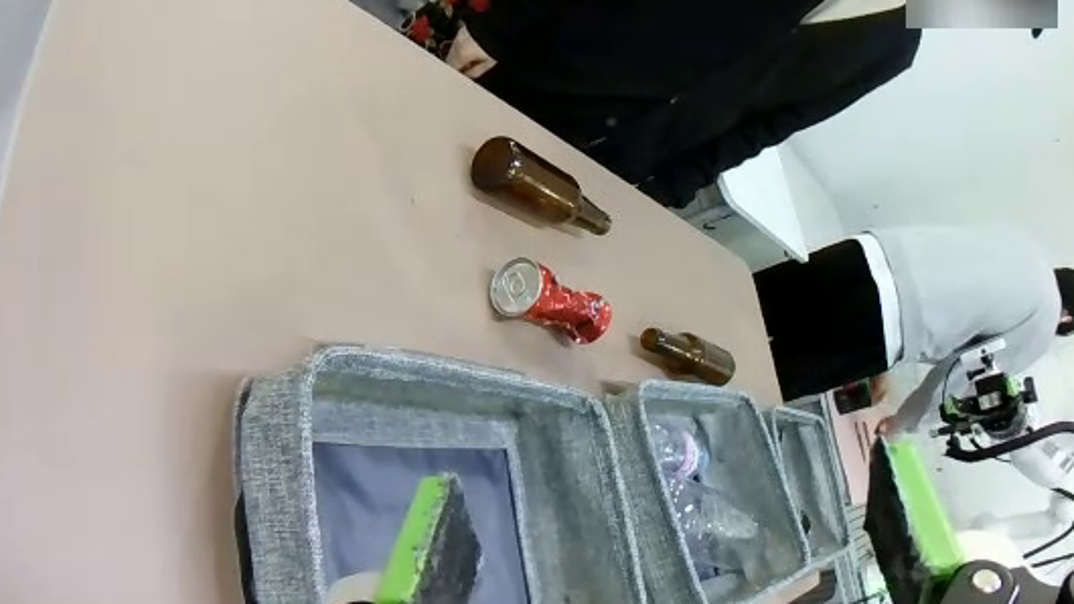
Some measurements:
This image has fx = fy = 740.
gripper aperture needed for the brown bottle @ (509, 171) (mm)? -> ~50 millimetres.
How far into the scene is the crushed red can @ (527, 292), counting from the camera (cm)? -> ~60.8 centimetres.
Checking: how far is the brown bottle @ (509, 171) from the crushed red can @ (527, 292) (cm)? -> ~11.5 centimetres.
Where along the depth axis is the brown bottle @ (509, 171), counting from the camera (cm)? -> ~64.2 centimetres.
